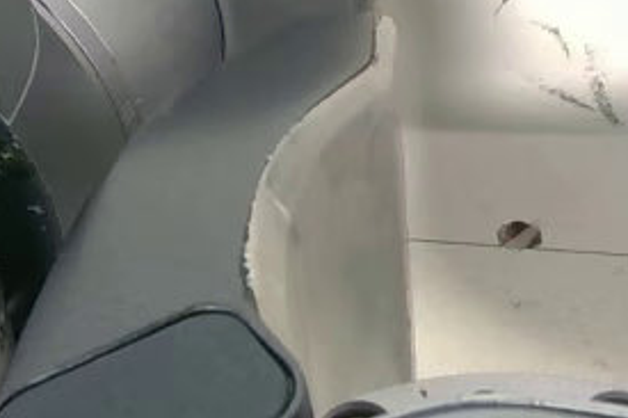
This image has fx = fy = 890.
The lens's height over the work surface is 6.1 inches.
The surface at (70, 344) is 4.5 inches above the work surface.
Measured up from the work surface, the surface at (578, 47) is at 0.0 inches.
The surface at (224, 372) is 4.5 inches above the work surface.
